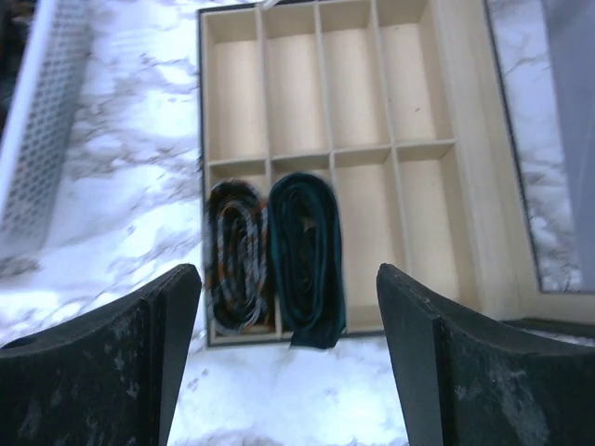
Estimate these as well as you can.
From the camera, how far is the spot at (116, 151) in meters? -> around 0.402 m
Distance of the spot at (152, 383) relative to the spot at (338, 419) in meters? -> around 0.289 m
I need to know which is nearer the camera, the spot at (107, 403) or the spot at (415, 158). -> the spot at (107, 403)
